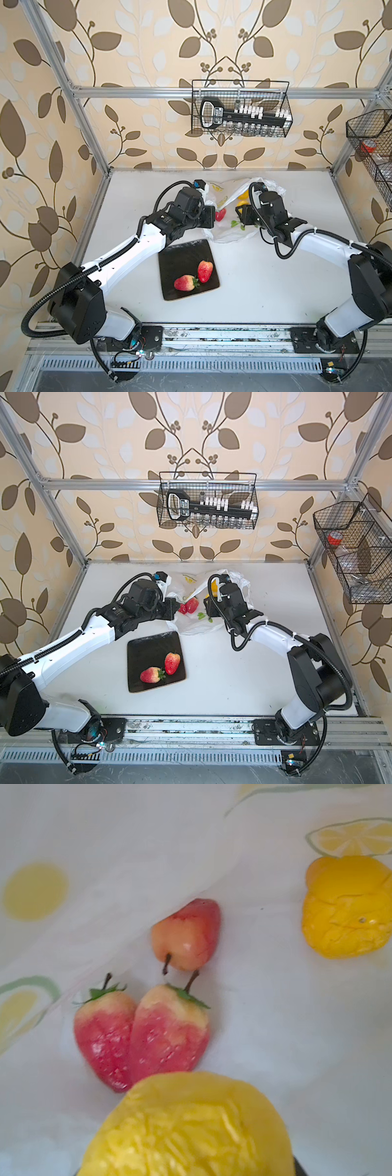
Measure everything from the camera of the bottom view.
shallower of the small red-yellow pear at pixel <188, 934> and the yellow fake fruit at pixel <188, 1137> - The yellow fake fruit.
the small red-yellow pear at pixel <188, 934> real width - 5.9 cm.
